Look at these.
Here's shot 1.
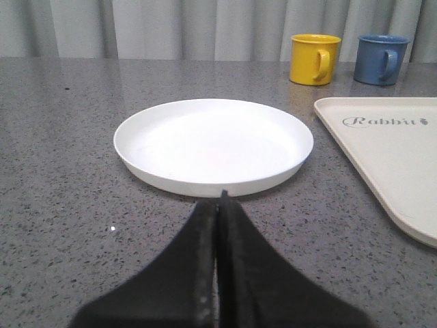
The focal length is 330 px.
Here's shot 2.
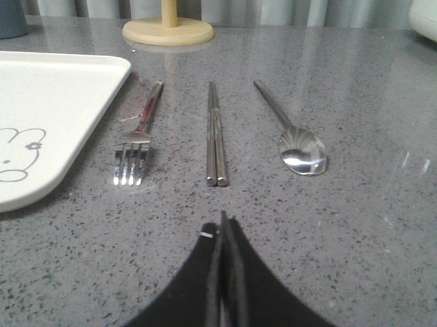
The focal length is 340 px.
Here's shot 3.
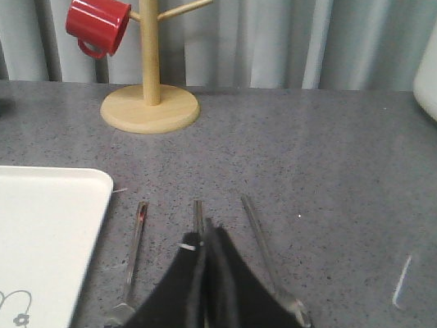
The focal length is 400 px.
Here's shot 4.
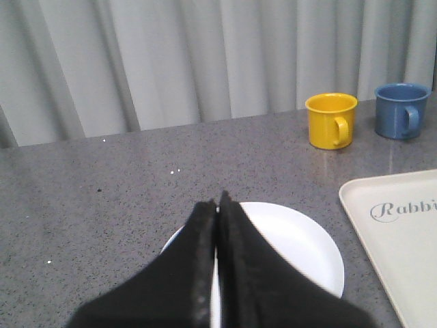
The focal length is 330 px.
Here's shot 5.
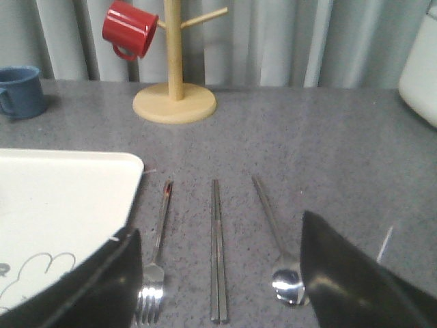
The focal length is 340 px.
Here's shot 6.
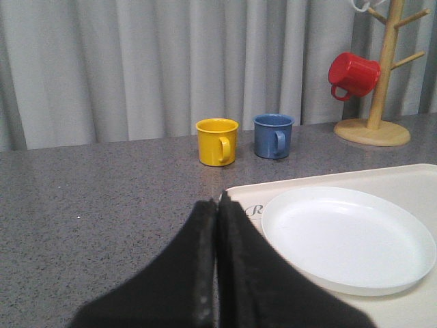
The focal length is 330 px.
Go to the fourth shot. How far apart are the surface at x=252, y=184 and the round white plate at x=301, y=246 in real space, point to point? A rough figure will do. Around 6 in.
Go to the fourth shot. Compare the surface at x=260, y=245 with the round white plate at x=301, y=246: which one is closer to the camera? Should be the surface at x=260, y=245.
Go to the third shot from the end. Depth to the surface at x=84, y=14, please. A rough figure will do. 24 in or so.
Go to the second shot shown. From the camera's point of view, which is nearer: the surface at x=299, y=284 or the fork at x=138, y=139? The surface at x=299, y=284 is closer.
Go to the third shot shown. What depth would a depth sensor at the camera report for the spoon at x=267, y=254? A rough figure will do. 15 in, roughly.
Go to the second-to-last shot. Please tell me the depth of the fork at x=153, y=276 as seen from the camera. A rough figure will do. About 12 in from the camera.
